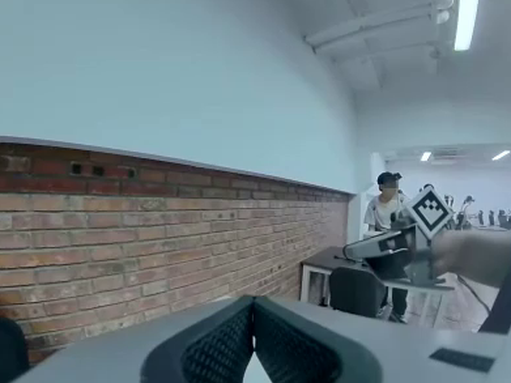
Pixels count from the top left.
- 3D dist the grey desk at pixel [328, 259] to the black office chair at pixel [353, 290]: 441mm
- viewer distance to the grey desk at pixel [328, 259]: 1712mm
